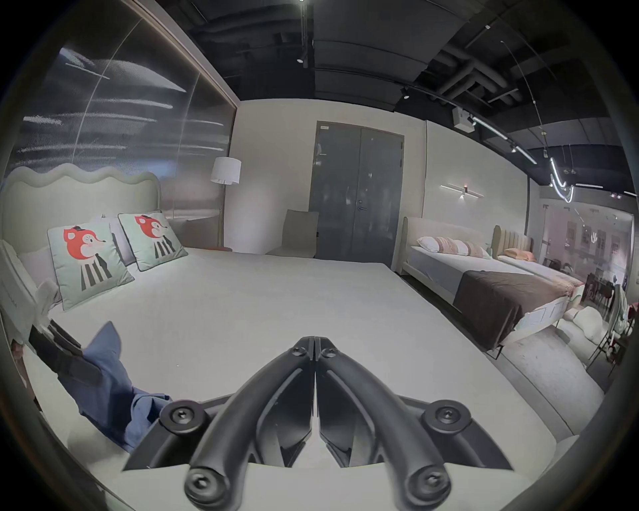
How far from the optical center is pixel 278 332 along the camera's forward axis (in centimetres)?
49.6

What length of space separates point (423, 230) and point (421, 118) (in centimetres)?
206.6

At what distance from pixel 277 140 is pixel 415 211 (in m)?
2.500

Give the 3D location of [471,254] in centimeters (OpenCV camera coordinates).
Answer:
(240.3, -3.7, 236.3)

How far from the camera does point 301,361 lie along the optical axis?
8.3cm

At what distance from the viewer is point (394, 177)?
272.8 cm

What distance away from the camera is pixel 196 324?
0.458m

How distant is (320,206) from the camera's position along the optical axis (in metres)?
2.807

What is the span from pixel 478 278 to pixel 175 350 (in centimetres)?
196.4

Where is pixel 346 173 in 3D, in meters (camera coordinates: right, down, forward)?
(0.409, -1.269, 2.704)

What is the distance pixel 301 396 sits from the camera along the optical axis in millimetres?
74

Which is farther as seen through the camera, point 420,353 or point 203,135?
point 203,135

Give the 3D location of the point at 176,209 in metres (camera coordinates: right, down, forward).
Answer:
(-1.540, -0.513, 1.620)

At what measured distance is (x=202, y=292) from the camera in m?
0.659

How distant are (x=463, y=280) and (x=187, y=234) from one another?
2.991m

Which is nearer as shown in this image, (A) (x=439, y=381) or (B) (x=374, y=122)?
(A) (x=439, y=381)

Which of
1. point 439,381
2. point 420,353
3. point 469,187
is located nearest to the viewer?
point 439,381

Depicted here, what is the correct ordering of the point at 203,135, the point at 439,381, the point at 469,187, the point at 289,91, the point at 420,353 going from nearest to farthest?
the point at 439,381 < the point at 420,353 < the point at 203,135 < the point at 289,91 < the point at 469,187

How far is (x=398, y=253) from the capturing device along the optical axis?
9.861ft

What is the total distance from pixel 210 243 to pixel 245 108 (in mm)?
2313

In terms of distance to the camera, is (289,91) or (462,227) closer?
(289,91)

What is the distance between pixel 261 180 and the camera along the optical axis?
2.656 metres

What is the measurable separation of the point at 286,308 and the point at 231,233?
2550mm
